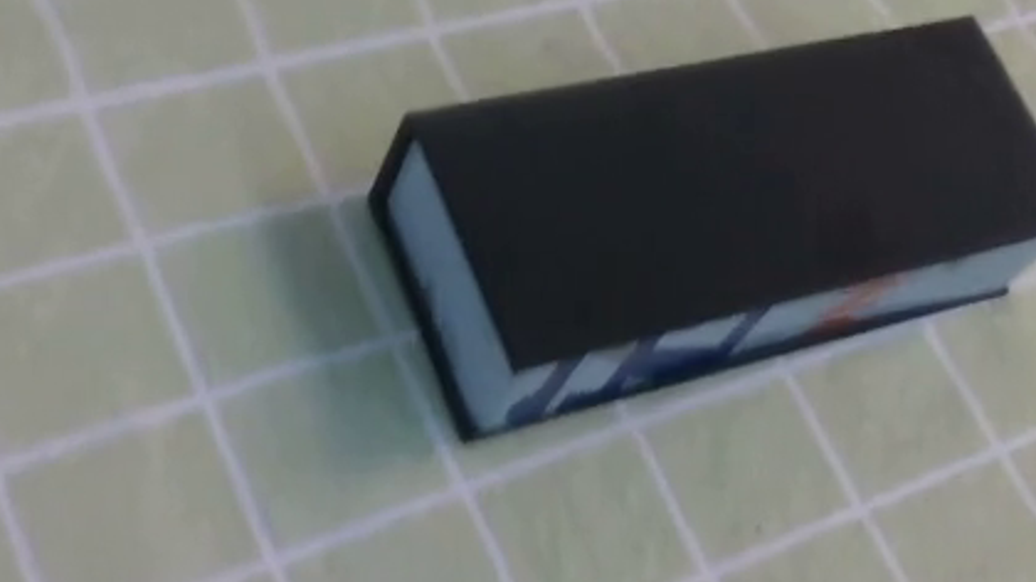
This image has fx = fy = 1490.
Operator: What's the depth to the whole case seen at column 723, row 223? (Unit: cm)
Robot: The camera is 34.3 cm from the whole case seen at column 723, row 223.
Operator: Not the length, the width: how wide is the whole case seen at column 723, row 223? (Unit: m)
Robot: Looks like 0.074 m.
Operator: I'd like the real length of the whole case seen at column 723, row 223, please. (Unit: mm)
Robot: Somewhere around 168 mm.
